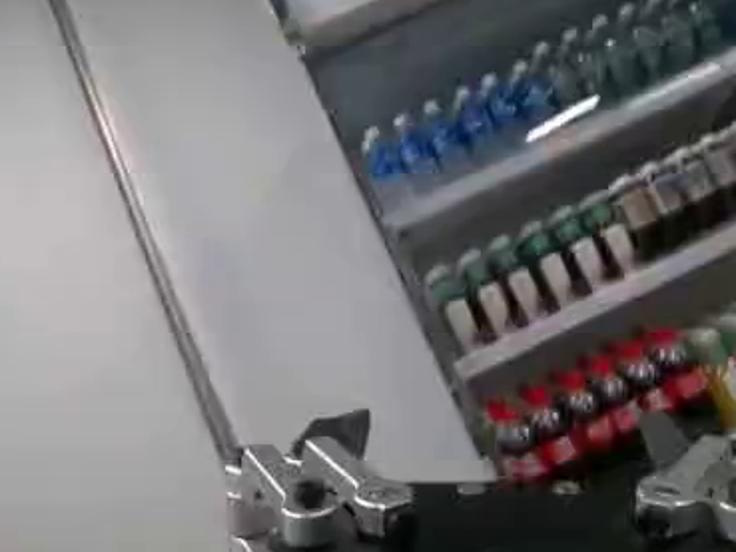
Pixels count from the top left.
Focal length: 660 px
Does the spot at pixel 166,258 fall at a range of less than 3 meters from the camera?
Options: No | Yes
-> Yes
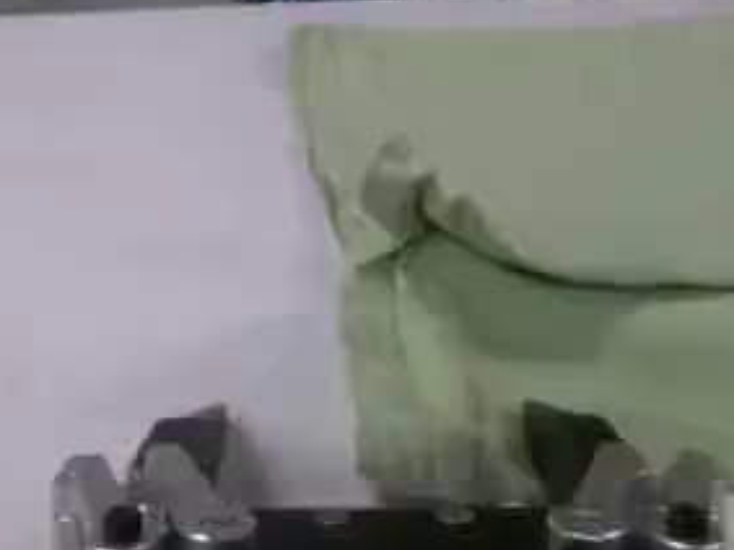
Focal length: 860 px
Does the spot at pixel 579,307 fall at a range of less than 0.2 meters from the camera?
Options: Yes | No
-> No
